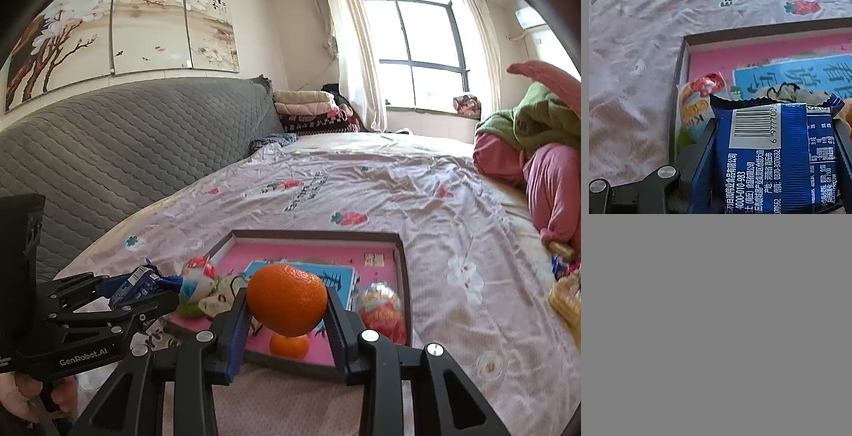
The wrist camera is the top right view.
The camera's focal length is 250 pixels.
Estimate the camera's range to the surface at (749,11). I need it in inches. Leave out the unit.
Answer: 16.4
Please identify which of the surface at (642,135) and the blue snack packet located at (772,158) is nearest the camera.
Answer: blue snack packet located at (772,158)
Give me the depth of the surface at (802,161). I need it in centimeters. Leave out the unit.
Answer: 9.2
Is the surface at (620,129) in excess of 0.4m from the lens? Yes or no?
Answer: No.
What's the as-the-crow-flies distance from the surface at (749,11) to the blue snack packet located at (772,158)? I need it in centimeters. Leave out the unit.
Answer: 37.6
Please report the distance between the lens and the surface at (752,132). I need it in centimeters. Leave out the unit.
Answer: 10.3
